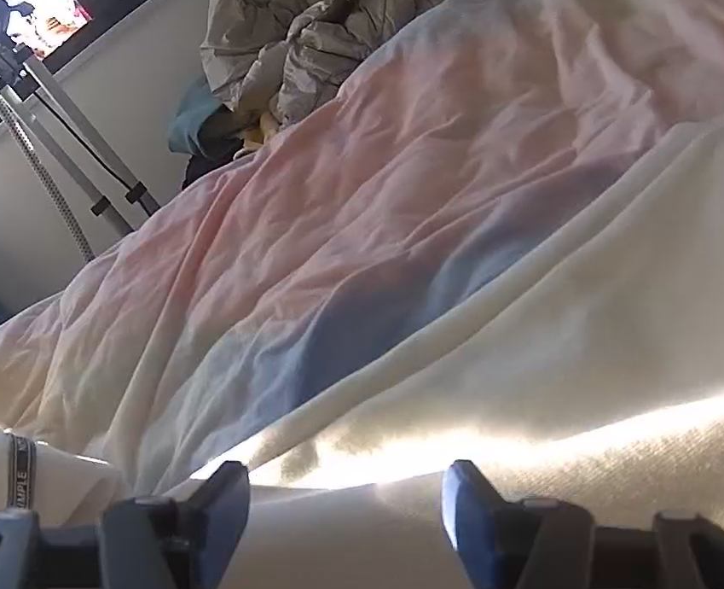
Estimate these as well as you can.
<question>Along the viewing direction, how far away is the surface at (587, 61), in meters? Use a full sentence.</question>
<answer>Along the camera's viewing axis, the surface at (587, 61) is 0.432 m out.</answer>
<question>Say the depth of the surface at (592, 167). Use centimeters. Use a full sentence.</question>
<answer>The distance from the camera to the surface at (592, 167) is 34.0 cm.</answer>
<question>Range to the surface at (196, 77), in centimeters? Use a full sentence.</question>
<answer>From the lens, the surface at (196, 77) is about 156.2 cm away.</answer>
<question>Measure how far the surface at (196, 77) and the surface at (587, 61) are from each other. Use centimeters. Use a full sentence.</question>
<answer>Measured in 3D, the distance from the surface at (196, 77) to the surface at (587, 61) is 133.7 cm.</answer>
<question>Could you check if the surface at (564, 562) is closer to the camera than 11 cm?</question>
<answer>Yes</answer>
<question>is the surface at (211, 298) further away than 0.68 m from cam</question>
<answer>No</answer>
